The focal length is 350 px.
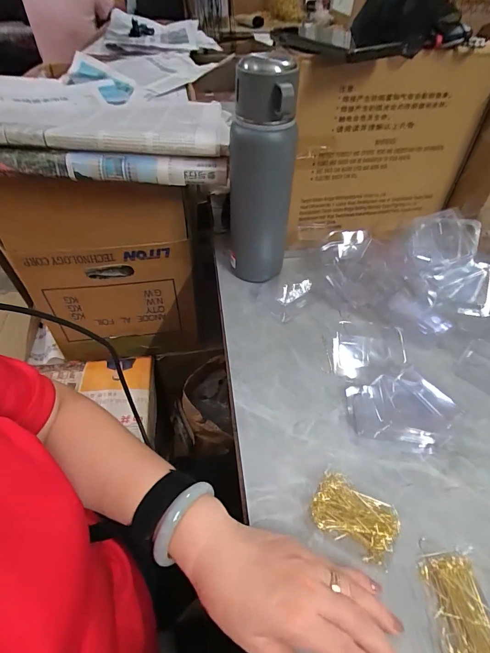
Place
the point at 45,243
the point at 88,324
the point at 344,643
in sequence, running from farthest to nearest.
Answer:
the point at 88,324, the point at 45,243, the point at 344,643

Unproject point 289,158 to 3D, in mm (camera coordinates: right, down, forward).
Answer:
(53, -200, 421)

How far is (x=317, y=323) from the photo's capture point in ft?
1.62

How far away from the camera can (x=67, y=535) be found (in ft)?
0.76

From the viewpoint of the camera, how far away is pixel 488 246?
1.926ft

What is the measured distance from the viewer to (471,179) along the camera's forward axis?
54.5cm

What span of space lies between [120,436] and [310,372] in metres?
0.23

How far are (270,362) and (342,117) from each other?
345mm

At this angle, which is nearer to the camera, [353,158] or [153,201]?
[353,158]

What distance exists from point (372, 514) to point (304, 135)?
0.46 m

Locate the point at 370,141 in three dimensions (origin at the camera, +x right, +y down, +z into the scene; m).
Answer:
(0.179, -0.266, 0.508)

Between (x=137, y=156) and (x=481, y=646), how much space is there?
1.940 ft

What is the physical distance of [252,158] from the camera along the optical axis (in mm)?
448

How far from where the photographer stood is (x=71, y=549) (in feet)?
0.77

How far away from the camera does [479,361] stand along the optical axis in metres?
0.45

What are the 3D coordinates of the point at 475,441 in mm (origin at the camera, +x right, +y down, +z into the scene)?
(243, 121, 374)

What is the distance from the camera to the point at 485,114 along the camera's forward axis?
0.50m

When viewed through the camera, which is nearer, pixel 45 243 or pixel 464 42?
pixel 464 42

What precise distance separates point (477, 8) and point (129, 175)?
642 mm

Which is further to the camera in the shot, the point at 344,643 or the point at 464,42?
the point at 464,42

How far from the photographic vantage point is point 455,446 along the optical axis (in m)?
0.37

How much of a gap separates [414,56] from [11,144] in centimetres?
51.2

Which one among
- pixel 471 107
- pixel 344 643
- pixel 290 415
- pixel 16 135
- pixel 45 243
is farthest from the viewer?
pixel 45 243
